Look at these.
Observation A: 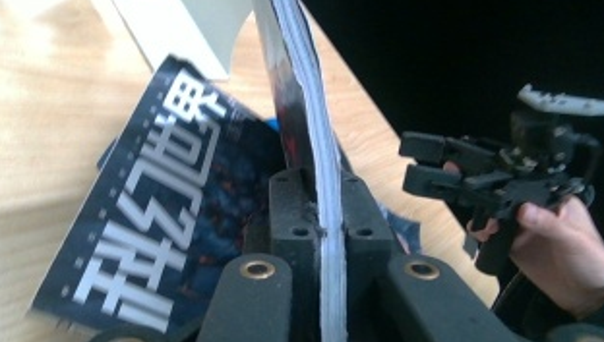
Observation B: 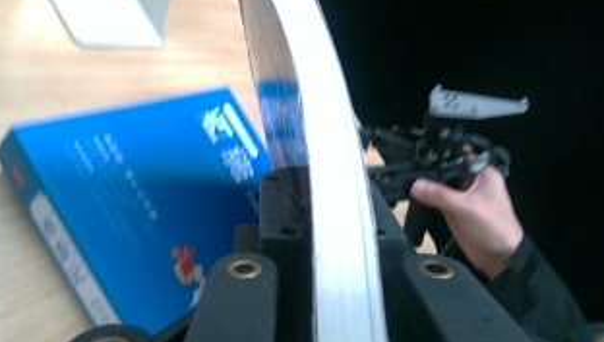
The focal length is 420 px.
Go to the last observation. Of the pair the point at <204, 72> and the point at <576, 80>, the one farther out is the point at <576, 80>.
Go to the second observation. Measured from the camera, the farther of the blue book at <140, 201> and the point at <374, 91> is the point at <374, 91>.
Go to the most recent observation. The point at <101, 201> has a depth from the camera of 21.0 centimeters.
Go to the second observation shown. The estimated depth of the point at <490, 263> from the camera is 39.5 centimeters.
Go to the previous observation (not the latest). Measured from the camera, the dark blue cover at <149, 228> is 19.4 centimeters away.
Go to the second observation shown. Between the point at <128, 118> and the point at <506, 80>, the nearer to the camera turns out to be the point at <128, 118>.
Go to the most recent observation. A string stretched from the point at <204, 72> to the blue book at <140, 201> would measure 20.8 centimeters.
